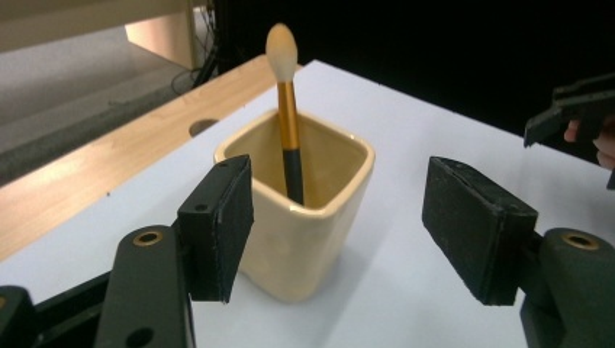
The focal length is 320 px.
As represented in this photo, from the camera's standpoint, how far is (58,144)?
4.078ft

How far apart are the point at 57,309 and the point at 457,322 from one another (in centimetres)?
26.3

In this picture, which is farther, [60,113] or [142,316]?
[60,113]

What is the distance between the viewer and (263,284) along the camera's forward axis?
9.05 inches

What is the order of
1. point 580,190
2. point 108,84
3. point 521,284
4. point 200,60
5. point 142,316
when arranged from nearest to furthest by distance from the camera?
point 142,316
point 521,284
point 580,190
point 108,84
point 200,60

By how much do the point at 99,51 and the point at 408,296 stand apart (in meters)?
2.166

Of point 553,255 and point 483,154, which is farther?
point 483,154

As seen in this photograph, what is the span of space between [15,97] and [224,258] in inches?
74.49

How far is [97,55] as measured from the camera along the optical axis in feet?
5.799

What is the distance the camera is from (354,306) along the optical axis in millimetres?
242

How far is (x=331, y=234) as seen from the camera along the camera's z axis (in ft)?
0.589

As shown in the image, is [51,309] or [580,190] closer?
[51,309]

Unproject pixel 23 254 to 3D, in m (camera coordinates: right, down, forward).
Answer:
(-0.215, 0.062, 0.237)

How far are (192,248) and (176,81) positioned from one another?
1.807 m

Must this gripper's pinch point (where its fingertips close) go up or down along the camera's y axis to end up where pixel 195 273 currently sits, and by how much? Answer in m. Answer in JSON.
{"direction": "down", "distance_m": 0.017}

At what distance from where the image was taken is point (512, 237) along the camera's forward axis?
7.1 cm

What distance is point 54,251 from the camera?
9.51 inches

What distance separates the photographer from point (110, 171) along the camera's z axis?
334 mm

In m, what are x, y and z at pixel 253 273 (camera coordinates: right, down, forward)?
(-0.038, 0.073, 0.228)

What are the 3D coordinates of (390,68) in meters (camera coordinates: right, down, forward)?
(0.275, -0.338, 1.013)

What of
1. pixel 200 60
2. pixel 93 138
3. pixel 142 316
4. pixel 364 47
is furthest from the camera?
pixel 200 60

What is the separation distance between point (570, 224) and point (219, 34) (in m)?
1.375

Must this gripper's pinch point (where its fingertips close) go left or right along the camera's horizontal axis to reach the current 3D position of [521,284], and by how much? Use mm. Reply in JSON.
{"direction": "right", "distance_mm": 40}

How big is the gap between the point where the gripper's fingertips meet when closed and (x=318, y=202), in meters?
0.152

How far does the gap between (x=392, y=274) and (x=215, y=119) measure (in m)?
0.298

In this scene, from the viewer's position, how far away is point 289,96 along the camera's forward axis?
0.217 metres

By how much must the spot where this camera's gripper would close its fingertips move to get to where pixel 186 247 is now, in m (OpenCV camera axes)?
(-0.038, 0.011, -0.040)
